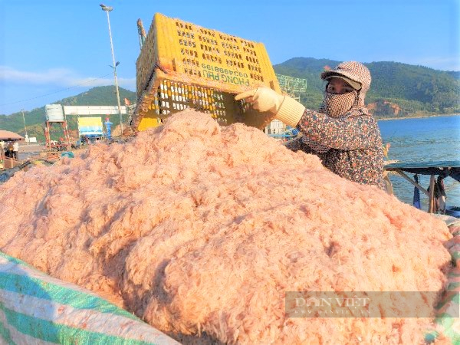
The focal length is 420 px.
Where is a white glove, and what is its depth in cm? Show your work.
Pixel: (274, 104)
Edge pixels: (237, 94), (301, 115)
Apparent size = √((301 − 237)² + (115 − 94)²) = 67 px
Real size ≈ 23.0 cm
Distance from the camera = focal length × real size / apparent size = 420 × 23.0 / 67 = 144.2 cm
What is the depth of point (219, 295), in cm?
91.0
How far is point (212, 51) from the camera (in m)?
1.800
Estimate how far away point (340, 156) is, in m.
1.586
